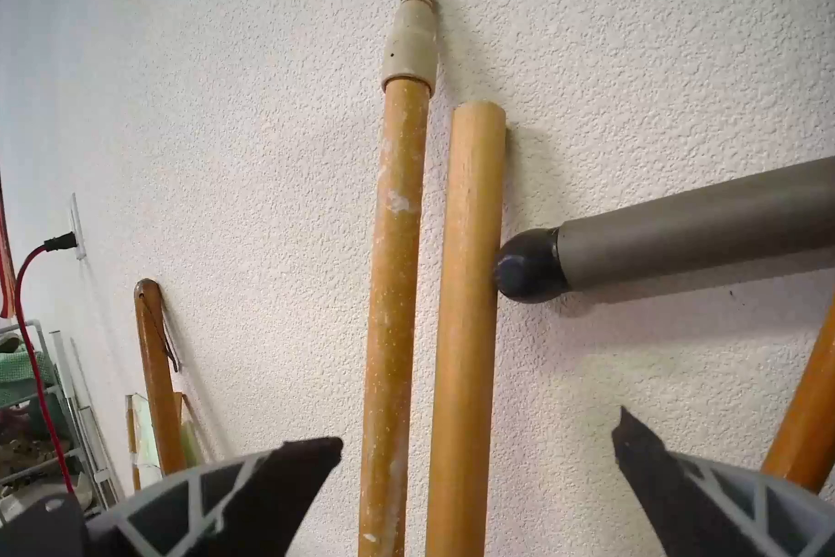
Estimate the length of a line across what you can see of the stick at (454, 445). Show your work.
True size ≈ 2.8 cm
Edge pixels: (431, 444), (489, 447)
Apparent size = √((489 - 431)² + (447 - 444)²) = 58 px
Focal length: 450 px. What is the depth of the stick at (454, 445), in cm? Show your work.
Distance from the camera = focal length · true size / apparent size = 450 · 2.8 / 58 = 21.7 cm
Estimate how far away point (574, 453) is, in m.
0.275
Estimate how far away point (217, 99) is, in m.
0.384
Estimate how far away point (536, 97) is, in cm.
23.2
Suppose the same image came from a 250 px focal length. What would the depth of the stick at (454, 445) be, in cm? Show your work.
Distance from the camera = focal length · true size / apparent size = 250 · 2.8 / 58 = 12.1 cm
